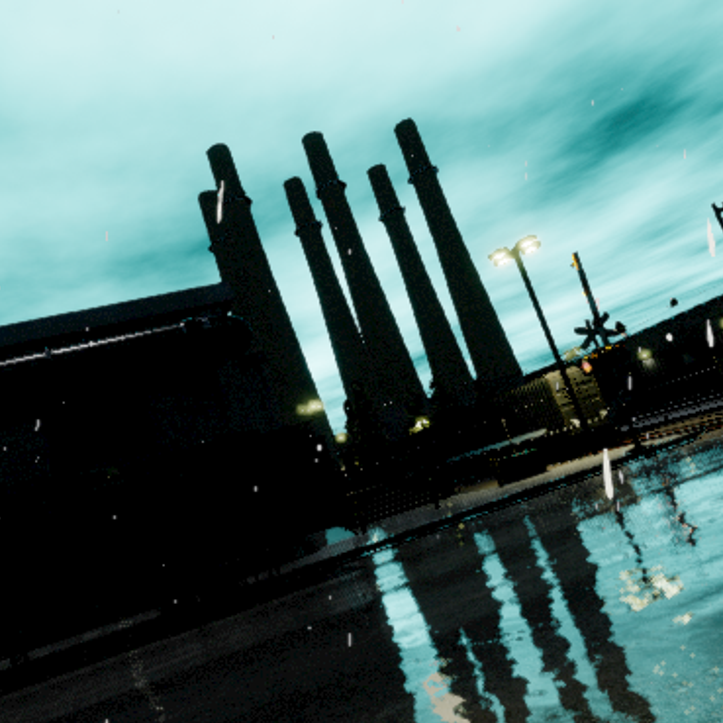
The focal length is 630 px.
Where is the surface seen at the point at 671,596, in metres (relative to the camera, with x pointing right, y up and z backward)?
(3.15, -2.49, -6.91)

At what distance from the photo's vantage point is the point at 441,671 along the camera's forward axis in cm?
643

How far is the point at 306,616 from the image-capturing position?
1162cm

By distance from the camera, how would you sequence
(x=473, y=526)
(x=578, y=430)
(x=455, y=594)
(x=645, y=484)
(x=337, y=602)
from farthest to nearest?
(x=578, y=430) → (x=473, y=526) → (x=645, y=484) → (x=337, y=602) → (x=455, y=594)

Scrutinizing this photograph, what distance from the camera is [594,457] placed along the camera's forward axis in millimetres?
27326

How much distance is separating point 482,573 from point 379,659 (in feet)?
13.0

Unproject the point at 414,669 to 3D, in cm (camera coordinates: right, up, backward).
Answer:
(53, -336, -673)

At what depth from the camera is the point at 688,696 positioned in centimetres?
456

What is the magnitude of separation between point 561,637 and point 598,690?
151 centimetres

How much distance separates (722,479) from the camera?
1374cm

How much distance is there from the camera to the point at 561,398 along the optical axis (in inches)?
1229

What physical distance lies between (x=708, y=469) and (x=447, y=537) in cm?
630

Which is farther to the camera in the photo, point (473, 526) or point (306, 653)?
point (473, 526)

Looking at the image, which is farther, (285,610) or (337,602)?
(285,610)

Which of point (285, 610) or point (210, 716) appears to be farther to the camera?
point (285, 610)

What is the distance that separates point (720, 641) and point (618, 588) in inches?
94.1

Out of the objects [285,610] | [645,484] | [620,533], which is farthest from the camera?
[645,484]

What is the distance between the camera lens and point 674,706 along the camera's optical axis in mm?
4467

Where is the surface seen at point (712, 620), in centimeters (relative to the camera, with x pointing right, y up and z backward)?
(304, -233, -592)

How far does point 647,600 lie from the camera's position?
698cm

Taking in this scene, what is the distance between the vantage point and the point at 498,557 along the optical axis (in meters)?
12.1

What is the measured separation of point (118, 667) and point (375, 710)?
8459 mm

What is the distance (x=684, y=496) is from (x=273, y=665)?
8.69 m
